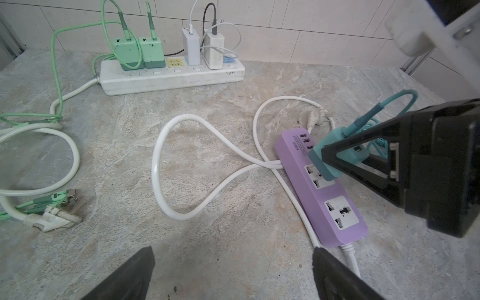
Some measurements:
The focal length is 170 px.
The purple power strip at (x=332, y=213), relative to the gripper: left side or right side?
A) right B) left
A
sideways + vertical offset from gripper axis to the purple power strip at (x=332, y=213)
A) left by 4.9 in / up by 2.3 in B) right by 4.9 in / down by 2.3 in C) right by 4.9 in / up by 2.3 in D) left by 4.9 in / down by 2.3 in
B
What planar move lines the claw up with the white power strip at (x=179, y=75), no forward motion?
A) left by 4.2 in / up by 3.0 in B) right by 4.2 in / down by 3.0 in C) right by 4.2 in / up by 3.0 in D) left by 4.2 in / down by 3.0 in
A
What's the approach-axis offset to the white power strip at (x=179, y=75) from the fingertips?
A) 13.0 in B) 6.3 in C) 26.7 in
A
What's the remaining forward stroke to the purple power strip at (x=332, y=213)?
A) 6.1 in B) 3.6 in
B
